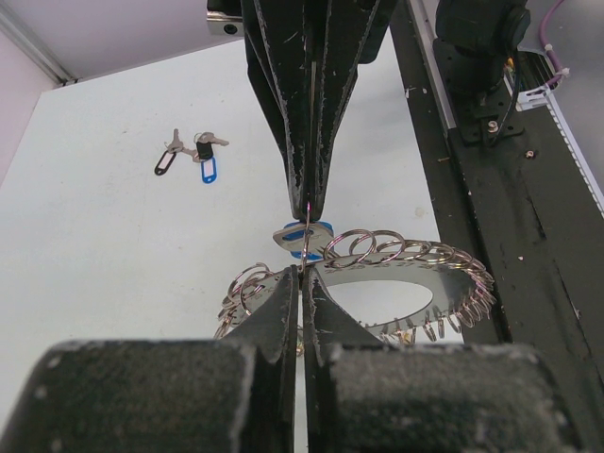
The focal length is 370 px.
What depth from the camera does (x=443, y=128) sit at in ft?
1.60

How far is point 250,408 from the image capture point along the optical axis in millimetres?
37

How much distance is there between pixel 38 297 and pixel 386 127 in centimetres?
54.1

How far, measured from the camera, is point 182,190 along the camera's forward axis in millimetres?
538

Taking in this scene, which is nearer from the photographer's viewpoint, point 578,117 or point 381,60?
point 578,117

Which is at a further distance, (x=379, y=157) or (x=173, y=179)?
(x=173, y=179)

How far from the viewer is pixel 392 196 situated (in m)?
0.45

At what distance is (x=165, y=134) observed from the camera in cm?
60.3

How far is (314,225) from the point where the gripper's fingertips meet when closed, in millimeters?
22

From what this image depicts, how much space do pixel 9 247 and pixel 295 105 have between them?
0.64 metres

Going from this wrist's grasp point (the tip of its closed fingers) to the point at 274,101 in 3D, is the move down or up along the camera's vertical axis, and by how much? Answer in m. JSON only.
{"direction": "up", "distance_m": 0.068}

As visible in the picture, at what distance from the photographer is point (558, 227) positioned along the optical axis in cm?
38.1

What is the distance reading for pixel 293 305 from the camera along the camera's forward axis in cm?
10.3

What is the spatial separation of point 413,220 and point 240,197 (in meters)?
0.23

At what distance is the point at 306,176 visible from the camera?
0.14 metres

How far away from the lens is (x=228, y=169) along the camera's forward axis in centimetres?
53.4

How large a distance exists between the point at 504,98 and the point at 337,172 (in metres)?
0.23

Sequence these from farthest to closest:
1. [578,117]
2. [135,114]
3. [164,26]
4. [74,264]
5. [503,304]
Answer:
[164,26], [135,114], [74,264], [578,117], [503,304]

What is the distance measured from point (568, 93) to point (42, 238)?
76.1 centimetres

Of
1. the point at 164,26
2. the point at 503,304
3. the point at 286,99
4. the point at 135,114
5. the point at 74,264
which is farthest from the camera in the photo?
the point at 164,26

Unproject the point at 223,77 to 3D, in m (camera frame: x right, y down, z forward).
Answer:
(-0.142, -0.261, 0.634)

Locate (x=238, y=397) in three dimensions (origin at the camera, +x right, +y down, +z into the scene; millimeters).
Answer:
(-6, 15, 33)

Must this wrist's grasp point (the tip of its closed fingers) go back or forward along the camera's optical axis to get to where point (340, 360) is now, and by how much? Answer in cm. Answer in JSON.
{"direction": "back", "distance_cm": 11.3}

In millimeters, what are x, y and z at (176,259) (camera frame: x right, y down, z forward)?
(-169, 39, 485)

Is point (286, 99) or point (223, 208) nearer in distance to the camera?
point (286, 99)

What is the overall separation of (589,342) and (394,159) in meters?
0.28

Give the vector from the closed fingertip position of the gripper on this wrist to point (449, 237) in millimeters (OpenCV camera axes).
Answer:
(164, -9, 265)
